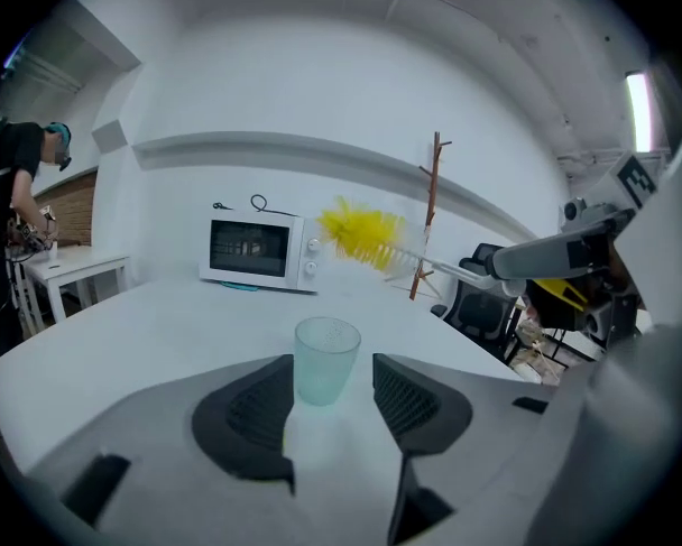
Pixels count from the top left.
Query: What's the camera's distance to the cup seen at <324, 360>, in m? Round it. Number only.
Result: 0.15
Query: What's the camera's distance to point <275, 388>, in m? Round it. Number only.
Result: 0.09
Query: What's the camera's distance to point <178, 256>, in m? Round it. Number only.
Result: 0.82
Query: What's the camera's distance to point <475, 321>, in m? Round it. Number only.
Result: 1.06
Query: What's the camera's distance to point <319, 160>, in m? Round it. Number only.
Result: 0.90
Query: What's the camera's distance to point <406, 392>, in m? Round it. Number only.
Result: 0.08
